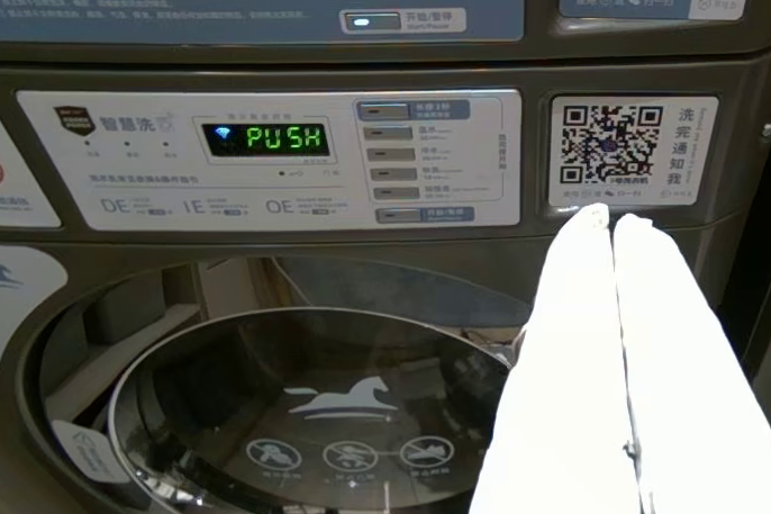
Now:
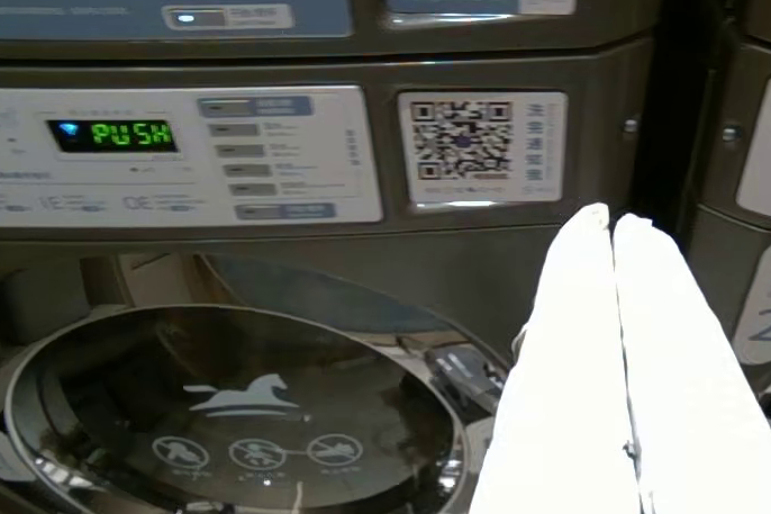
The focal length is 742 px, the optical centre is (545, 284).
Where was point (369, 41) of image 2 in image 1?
[536, 45]
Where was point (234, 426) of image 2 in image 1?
[331, 429]
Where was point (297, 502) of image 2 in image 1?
[385, 503]
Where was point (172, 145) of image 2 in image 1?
[324, 149]
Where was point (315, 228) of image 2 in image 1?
[451, 232]
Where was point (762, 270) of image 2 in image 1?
out of view
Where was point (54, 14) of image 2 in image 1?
[231, 18]
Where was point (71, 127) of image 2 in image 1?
[226, 131]
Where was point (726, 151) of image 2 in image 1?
out of view
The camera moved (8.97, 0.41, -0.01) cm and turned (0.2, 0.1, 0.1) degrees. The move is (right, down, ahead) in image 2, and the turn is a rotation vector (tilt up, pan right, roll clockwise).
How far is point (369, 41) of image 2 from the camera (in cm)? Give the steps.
Same point in image 1: (536, 45)
Lens distortion: small
Without the rotation = (536, 45) rotated by (-0.2, -0.1, -0.1) degrees = (534, 48)
Shift in x = 534 - 369 = 165 px
Pixels from centre = 534 - 545 = -11 px
Depth = (focal length * move right - pixels from centre * move ahead) / shift = (742 * 8.97 - (-11) * (-0.01)) / 165 = (6655.74 - 0.11) / 165 = 6655.63 / 165 = 40.3 cm
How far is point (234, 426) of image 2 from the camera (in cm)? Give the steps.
Same point in image 1: (331, 429)
Lens distortion: small
Without the rotation = (331, 429) rotated by (-0.2, -0.1, -0.1) degrees = (330, 432)
Shift in x = 330 - 234 = 96 px
Pixels from centre = 330 - 545 = -215 px
Depth = (focal length * move right - pixels from centre * move ahead) / shift = (742 * 8.97 - (-215) * (-0.01)) / 96 = (6655.74 - 2.15) / 96 = 6653.59 / 96 = 69.3 cm
